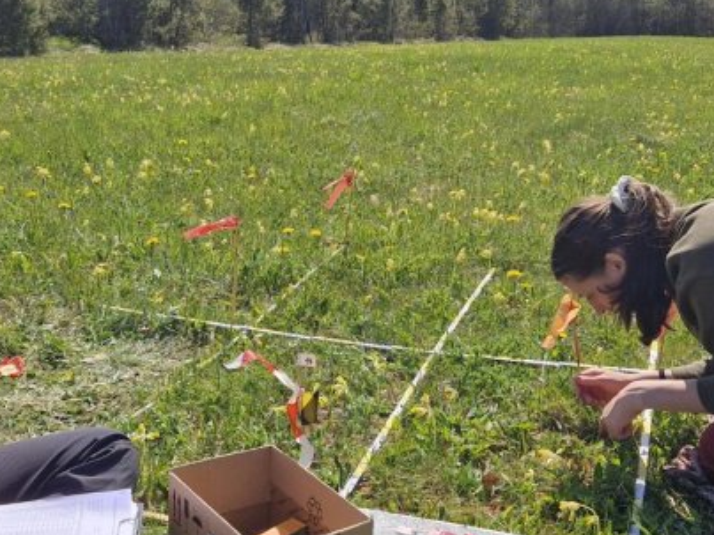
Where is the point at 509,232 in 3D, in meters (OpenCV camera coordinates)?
(1.11, -0.25, 7.51)

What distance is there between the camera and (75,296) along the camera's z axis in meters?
5.87

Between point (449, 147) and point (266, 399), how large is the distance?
21.8ft

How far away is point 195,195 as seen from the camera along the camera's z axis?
8.19 m

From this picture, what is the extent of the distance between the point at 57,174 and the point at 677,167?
6.21 m

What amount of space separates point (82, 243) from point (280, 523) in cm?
383

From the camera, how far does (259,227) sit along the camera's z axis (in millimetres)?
7293

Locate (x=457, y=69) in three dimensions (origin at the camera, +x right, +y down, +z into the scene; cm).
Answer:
(201, -396, 2061)

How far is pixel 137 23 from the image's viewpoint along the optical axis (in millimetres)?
41566

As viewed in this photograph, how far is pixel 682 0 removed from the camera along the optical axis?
66.6 meters

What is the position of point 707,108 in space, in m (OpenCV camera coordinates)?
(5.21, -2.36, 15.46)

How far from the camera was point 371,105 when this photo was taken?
1400 cm

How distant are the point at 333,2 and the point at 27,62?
109ft

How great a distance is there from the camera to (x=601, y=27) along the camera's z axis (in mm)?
67111

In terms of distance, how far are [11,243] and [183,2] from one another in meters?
38.8

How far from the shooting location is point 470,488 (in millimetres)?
4053

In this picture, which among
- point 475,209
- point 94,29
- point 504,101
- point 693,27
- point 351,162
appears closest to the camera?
point 475,209

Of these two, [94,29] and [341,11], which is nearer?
[94,29]

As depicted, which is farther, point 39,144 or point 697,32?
point 697,32

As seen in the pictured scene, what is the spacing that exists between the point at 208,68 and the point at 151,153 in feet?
37.0

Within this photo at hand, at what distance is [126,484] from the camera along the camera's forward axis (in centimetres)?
335

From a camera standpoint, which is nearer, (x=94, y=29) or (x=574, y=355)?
(x=574, y=355)

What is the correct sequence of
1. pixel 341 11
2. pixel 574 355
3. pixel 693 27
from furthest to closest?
pixel 693 27, pixel 341 11, pixel 574 355
